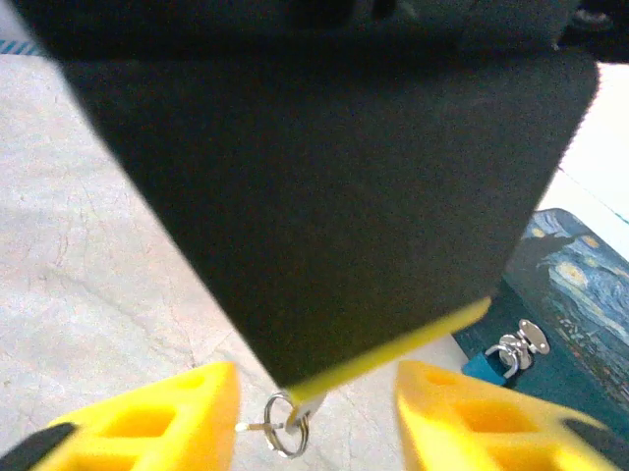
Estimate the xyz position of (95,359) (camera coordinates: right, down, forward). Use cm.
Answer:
(-12.8, 7.4, 22.9)

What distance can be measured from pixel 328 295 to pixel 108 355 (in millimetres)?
237

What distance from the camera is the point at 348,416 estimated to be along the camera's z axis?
0.240 m

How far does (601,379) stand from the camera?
0.210m

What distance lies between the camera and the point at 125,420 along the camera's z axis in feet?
0.228

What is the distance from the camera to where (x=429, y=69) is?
38 millimetres

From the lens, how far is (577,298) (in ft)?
0.827

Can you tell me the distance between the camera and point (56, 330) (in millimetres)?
235

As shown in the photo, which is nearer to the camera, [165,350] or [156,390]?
[156,390]

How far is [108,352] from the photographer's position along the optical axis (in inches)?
9.20

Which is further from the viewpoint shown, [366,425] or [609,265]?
[609,265]

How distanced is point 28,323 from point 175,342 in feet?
0.289

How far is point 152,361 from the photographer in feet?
0.774

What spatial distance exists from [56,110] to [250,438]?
0.370 meters

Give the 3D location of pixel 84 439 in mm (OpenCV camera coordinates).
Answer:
(-36, 32, 61)

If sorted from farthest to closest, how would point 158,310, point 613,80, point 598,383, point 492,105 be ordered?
point 613,80 > point 158,310 > point 598,383 > point 492,105

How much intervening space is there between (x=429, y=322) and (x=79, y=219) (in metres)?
0.316

